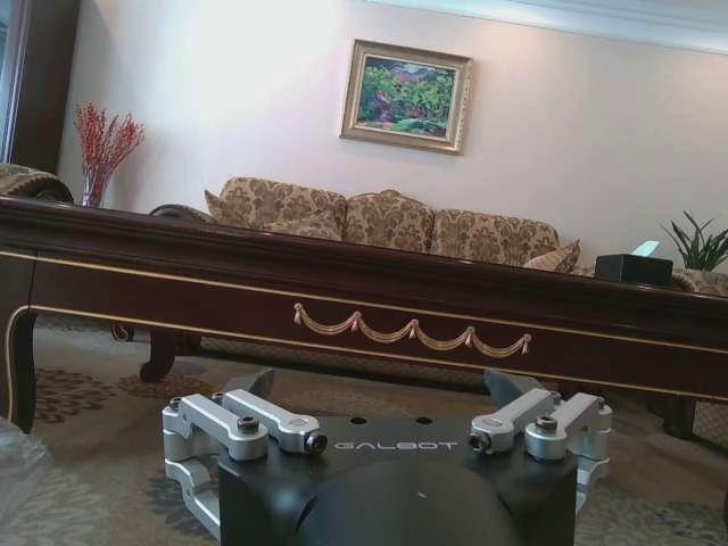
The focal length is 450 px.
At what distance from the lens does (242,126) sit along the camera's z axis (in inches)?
114.45

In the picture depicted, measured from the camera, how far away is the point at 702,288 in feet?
5.554

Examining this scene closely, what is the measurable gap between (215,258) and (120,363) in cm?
112.5

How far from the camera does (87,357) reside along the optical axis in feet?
5.524

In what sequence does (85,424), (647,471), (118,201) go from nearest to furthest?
(85,424) < (647,471) < (118,201)

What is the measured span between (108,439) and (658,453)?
1.667m

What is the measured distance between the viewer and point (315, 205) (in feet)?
8.538

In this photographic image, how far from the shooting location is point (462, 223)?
2629 millimetres

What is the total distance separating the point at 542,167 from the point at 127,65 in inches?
110.23

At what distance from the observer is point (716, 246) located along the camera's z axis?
8.738 feet

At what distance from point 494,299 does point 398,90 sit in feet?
7.982

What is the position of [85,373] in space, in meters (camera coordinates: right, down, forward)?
(-0.916, 0.329, 1.486)

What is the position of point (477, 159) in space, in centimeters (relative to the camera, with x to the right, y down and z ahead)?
(78.5, -76.8, 294.0)

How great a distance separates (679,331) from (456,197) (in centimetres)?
217.9

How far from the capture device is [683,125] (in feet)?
9.743

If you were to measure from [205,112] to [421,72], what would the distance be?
144.0 cm

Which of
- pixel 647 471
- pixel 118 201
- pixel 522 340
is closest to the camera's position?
pixel 522 340

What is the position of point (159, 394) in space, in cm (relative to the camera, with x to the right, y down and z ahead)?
(-62.3, 37.1, 139.1)

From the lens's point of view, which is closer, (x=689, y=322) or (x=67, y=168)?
(x=689, y=322)

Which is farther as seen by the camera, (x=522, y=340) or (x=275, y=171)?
(x=275, y=171)

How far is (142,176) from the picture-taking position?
9.484ft

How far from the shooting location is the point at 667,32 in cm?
298.0

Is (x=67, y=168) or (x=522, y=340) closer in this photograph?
(x=522, y=340)
